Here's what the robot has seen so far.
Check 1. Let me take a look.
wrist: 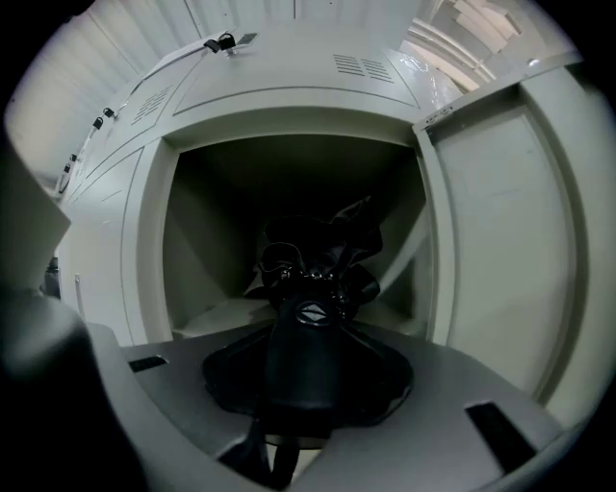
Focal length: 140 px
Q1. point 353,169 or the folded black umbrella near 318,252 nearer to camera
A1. folded black umbrella near 318,252

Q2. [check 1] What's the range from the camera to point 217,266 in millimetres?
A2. 248

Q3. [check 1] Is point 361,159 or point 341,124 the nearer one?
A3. point 341,124

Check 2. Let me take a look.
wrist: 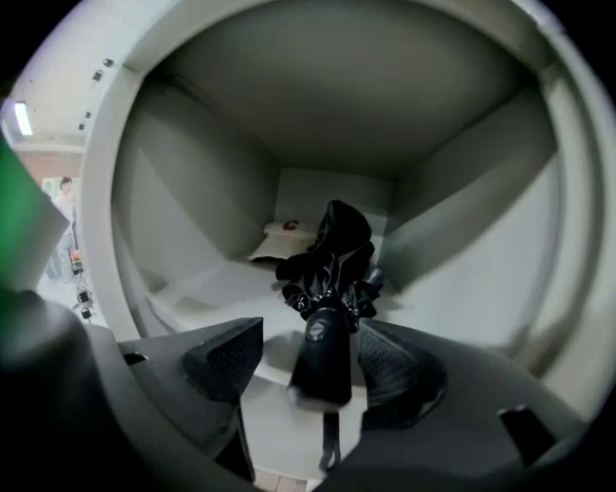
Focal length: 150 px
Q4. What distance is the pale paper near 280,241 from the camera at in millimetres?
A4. 294

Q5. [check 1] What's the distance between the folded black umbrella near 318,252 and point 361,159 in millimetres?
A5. 164

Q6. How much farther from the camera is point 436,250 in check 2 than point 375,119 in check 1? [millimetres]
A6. 56

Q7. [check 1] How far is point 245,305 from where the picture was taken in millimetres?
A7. 259

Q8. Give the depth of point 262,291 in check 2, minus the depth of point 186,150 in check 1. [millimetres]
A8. 77

